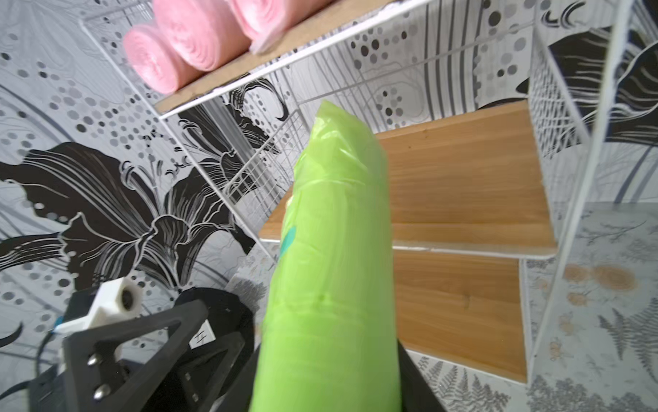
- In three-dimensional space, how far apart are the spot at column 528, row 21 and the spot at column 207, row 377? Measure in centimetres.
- Close to 55.0 centimetres.
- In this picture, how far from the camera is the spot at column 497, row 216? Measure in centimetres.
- 18.8 centimetres from the camera.
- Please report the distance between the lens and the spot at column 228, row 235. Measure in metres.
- It's 0.739 metres away.
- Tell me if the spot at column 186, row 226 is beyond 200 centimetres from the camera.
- No.
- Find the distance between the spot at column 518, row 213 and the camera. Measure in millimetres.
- 182 millimetres or so.
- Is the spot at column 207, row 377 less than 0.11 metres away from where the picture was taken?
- No.
